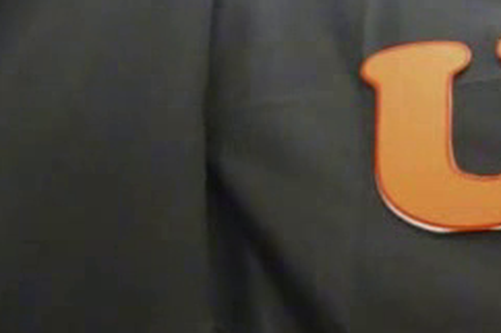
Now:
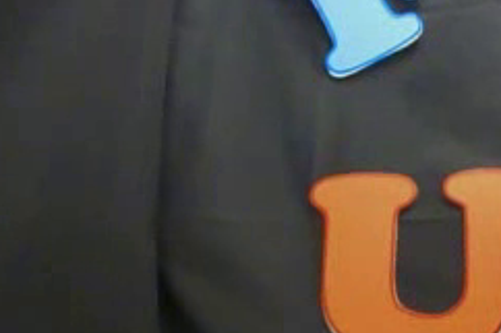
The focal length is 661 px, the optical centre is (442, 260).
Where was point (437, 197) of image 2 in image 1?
[492, 59]
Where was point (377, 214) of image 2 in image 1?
[431, 80]
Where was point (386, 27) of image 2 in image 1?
out of view
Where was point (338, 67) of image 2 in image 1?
out of view
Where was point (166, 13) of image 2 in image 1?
out of view
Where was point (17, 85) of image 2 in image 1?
out of view
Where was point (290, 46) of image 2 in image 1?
out of view
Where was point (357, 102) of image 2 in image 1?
out of view
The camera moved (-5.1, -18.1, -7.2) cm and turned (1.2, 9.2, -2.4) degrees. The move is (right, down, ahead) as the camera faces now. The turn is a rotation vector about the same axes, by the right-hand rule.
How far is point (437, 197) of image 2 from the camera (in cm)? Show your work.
Same point in image 1: (492, 59)
Lens distortion: too large to triangulate
Depth by eye ≈ 90.7 cm
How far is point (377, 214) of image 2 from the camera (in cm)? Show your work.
Same point in image 1: (431, 80)
Lens distortion: too large to triangulate
Depth by eye ≈ 92.0 cm
